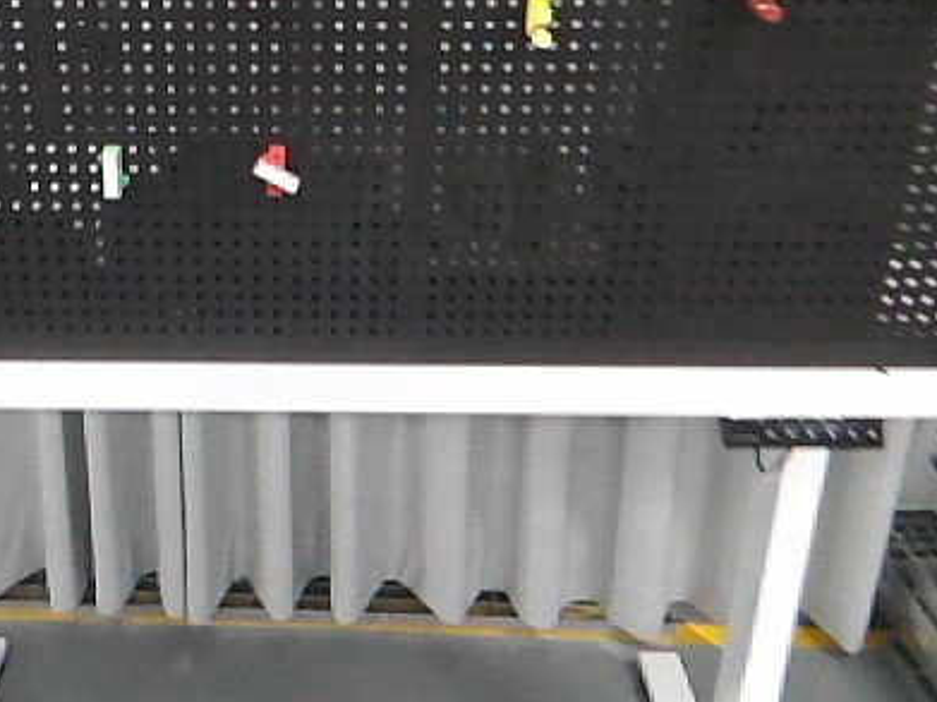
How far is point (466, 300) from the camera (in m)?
0.990
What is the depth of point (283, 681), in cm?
188.7
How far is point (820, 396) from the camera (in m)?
0.998
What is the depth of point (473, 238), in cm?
96.3
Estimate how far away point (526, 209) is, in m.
0.942
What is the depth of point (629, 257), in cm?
96.3
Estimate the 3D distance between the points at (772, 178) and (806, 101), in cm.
6.3
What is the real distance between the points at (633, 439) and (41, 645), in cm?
99.7
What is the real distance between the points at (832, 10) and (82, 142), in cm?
57.5
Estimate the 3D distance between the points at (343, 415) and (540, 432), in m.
0.296
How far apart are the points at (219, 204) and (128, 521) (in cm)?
107.6
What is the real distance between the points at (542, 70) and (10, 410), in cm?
124.6
